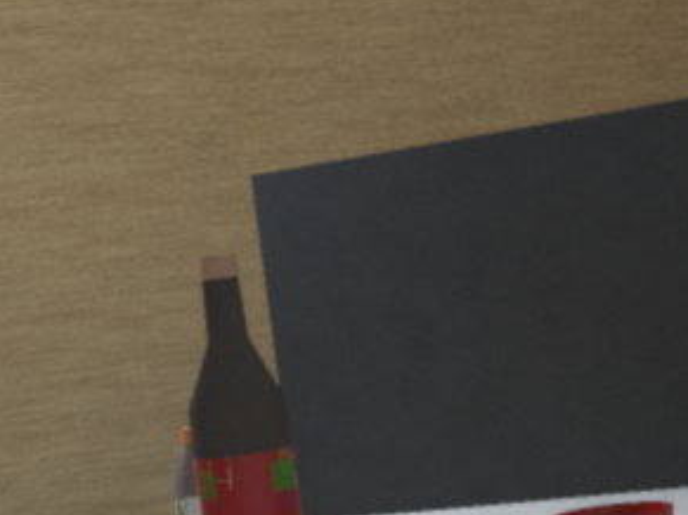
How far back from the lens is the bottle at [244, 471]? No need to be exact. 1138 mm
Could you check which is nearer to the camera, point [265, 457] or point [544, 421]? Point [265, 457]
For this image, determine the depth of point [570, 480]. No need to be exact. 1836 mm
